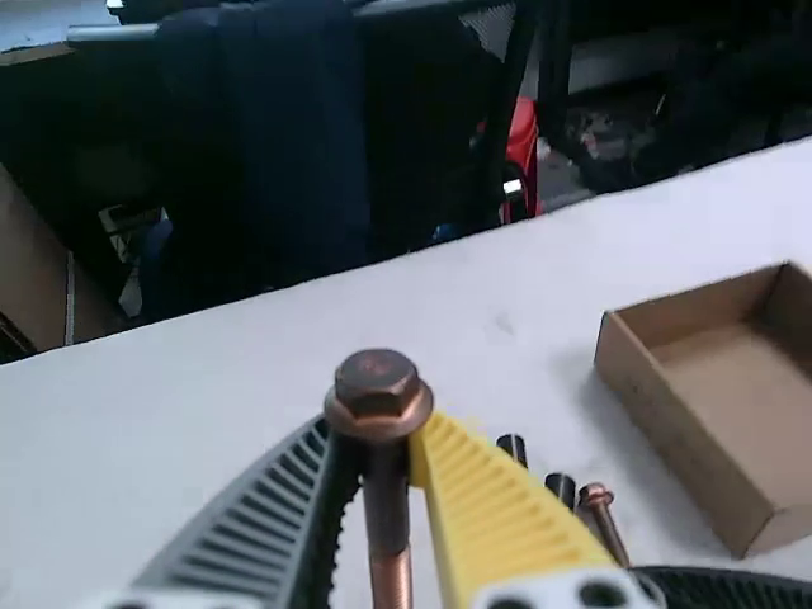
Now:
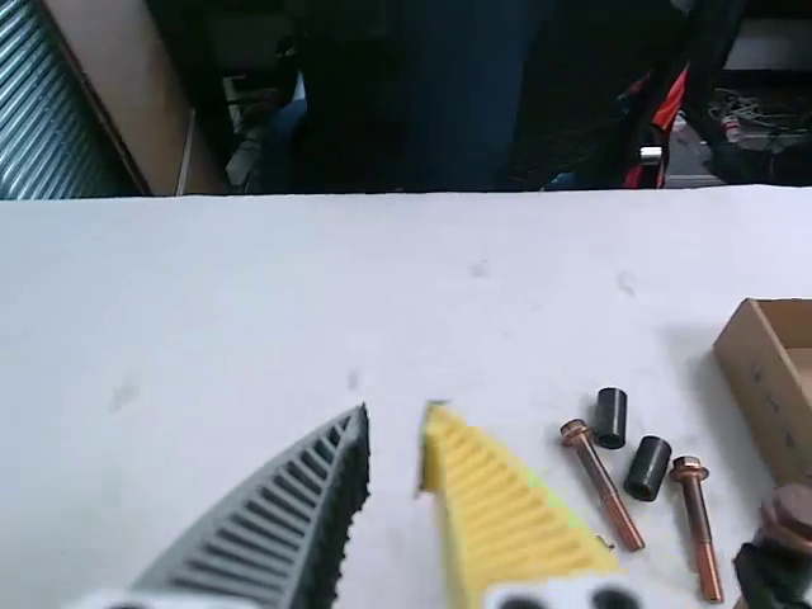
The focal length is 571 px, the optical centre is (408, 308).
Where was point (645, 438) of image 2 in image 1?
[547, 477]
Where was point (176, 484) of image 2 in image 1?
out of view
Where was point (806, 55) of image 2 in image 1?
[637, 63]
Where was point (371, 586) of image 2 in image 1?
out of view
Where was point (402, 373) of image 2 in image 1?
hidden
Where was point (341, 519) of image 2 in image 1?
on the gripper
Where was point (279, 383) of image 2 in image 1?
hidden
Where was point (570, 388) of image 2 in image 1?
hidden
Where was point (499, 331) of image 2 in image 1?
hidden
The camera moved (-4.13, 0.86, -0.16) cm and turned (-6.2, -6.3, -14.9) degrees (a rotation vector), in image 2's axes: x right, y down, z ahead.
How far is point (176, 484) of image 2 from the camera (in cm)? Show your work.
Match in image 1: out of view, so can't triangulate
Estimated depth ≈ 32.3 cm
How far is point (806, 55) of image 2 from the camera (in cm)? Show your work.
Match in image 1: (637, 63)
Lens distortion: small
Without the rotation = (637, 63) rotated by (6.2, 6.3, 14.9) degrees = (799, 54)
Parallax in x = 799 − 806 = -7 px, too small to triangulate
Estimated depth ≈ 204.6 cm
